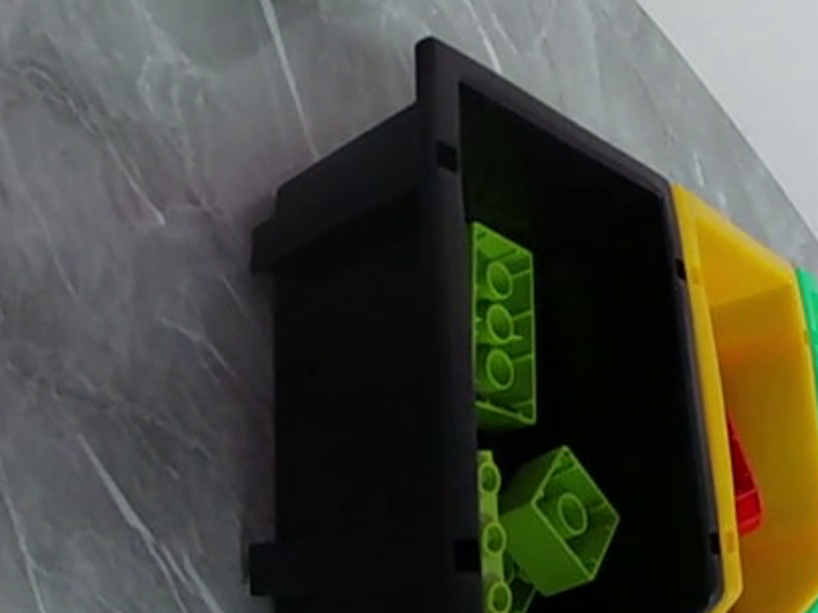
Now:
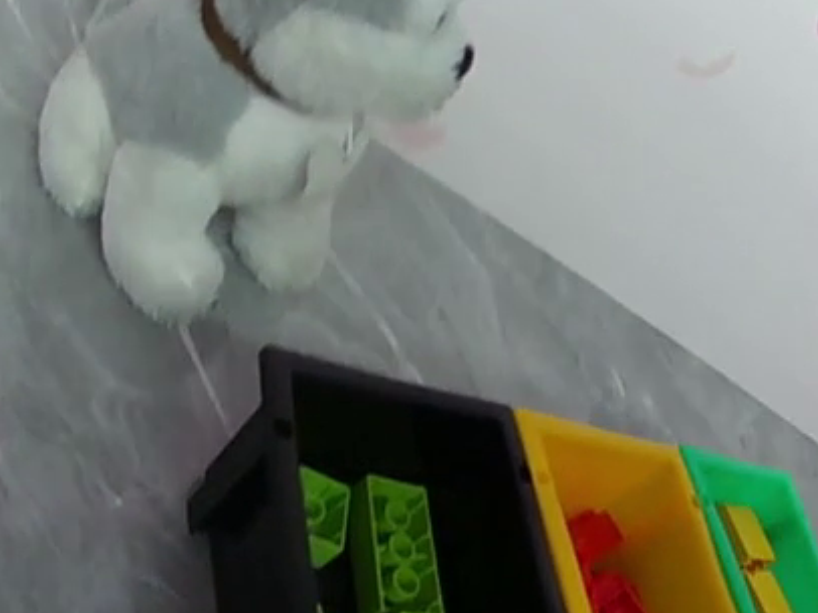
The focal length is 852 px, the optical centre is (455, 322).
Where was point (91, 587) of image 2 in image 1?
[110, 341]
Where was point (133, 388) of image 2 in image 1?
[196, 64]
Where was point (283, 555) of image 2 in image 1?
[431, 336]
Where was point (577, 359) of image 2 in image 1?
[665, 135]
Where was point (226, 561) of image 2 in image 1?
[301, 320]
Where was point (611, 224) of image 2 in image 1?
[723, 1]
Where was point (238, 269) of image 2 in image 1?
out of view
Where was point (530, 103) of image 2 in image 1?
out of view
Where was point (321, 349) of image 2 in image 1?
hidden
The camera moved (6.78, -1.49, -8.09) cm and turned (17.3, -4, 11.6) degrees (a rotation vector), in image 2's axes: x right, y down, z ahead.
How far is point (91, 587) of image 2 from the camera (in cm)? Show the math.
Same point in image 1: (110, 341)
Lens distortion: too large to triangulate
Estimated depth ≈ 27.7 cm
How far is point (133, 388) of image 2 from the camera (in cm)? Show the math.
Same point in image 1: (196, 64)
Lens distortion: too large to triangulate
Estimated depth ≈ 34.2 cm
